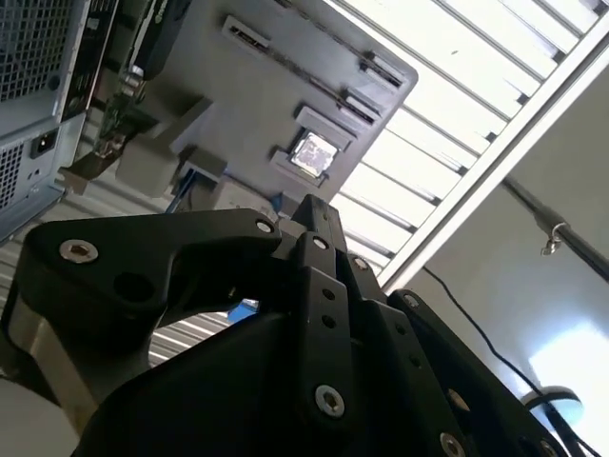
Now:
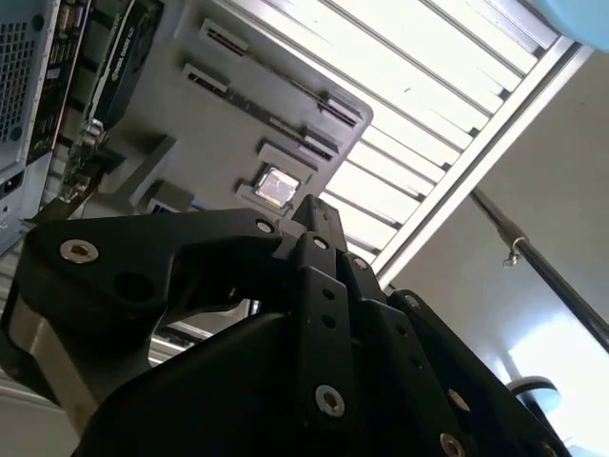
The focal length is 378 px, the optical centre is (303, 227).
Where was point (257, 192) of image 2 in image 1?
[293, 160]
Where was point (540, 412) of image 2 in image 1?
[562, 424]
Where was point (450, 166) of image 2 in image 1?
[495, 136]
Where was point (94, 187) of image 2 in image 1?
[128, 146]
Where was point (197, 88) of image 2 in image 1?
[238, 42]
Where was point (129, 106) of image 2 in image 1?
[166, 64]
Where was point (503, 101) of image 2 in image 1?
[557, 64]
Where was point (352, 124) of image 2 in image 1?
[398, 84]
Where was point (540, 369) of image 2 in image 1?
[561, 380]
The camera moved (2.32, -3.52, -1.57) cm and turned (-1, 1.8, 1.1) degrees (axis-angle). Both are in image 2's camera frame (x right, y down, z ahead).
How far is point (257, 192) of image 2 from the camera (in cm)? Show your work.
In image 1: (293, 160)
Lens distortion: small
Corrected for the turn = (293, 160) rotated by (1, -1.8, -1.1) degrees = (280, 153)
Disparity in y = 153 - 192 = -39 px
Pixels from centre = 153 - 227 = -74 px
Depth = (focal length * move down - pixels from centre * move ahead) / disparity = (378 * (-3.52) - (-74) * (-1.57)) / (-39) = (-1330.56 - 116.18) / (-39) = -1446.74 / (-39) = 37.1 cm
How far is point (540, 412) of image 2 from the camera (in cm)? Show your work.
In image 1: (562, 424)
Lens distortion: small
Corrected for the turn = (562, 424) rotated by (1, -1.8, -1.1) degrees = (546, 407)
Disparity in x = 546 - 540 = 6 px, too small to triangulate
Depth by eye ~ 195.9 cm
